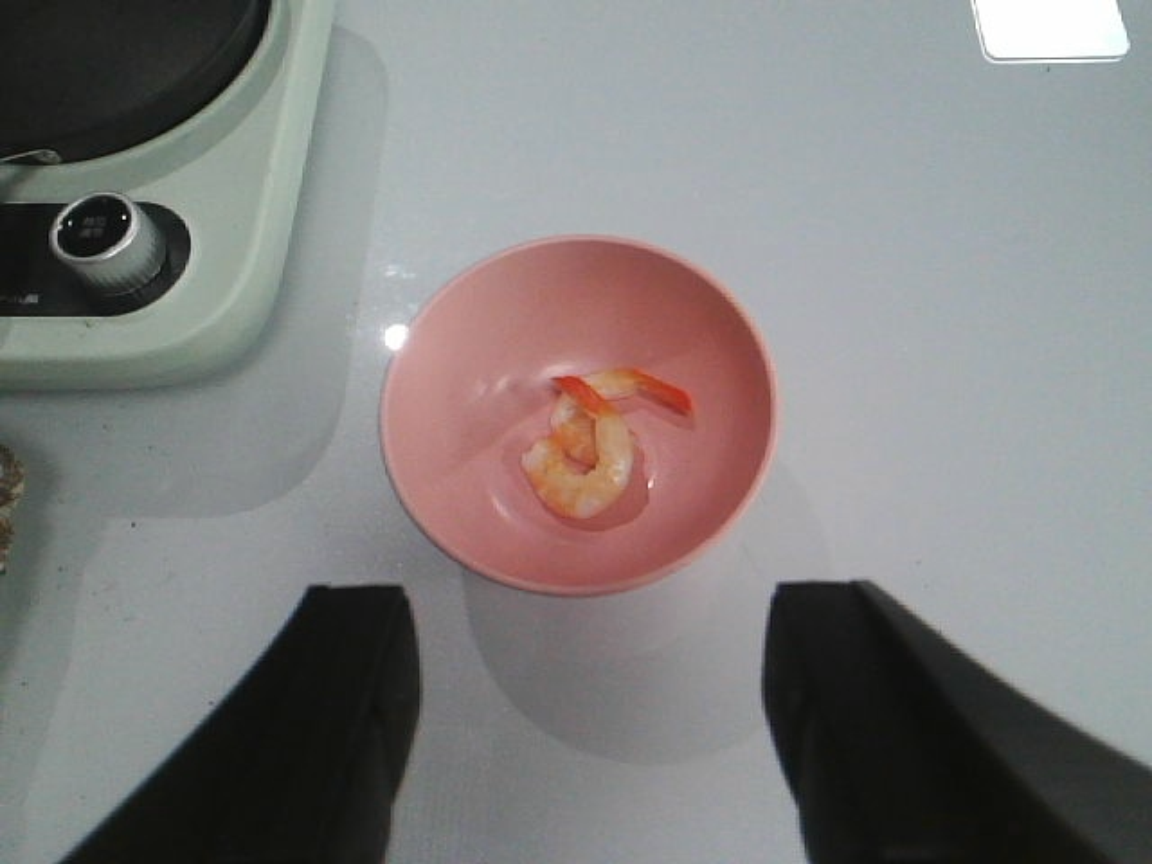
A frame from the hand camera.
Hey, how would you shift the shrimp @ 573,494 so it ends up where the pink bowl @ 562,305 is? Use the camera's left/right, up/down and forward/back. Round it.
Left by 0 cm / up by 7 cm / forward by 1 cm.
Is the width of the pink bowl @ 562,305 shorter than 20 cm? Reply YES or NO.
YES.
